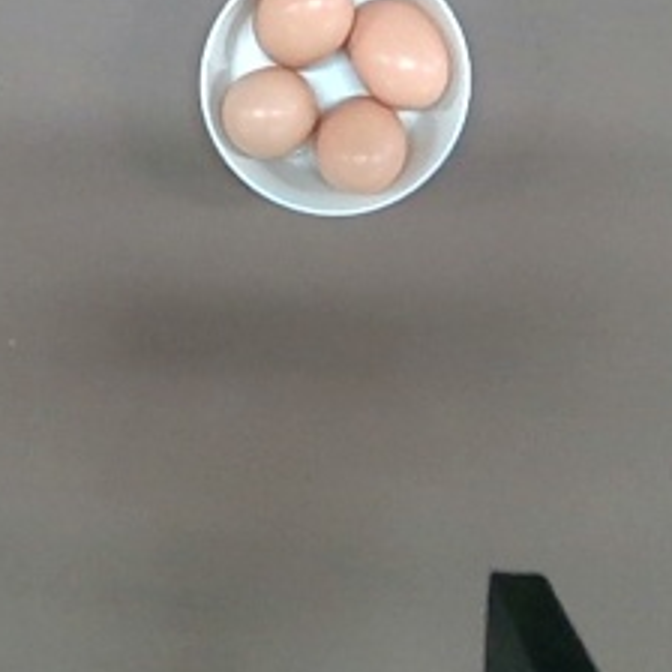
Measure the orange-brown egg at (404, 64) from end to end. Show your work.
Real span ≈ 5.4 cm
Edge pixels: (372, 0), (426, 107)
Span in pixels = sqrt((426 - 372)^2 + (107 - 0)^2) = 120 px
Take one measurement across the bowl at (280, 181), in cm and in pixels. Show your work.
Real span ≈ 12.5 cm
Edge pixels: (199, 82), (469, 82)
Span in pixels = 469 - 199 = 270 px
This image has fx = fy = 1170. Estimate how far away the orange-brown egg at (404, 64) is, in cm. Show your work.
Distance = focal length * real span / span in pixels = 1170 * 5.4 / 120 = 52.6 cm
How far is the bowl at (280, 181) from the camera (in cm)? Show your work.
Distance = focal length * real span / span in pixels = 1170 * 12.5 / 270 = 54.2 cm
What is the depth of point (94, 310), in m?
0.599
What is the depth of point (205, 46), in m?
0.564
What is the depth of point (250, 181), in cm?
53.4
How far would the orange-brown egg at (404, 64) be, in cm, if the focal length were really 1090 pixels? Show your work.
Distance = focal length * real span / span in pixels = 1090 * 5.4 / 120 = 49.0 cm
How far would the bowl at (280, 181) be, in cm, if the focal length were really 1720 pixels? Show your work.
Distance = focal length * real span / span in pixels = 1720 * 12.5 / 270 = 79.6 cm
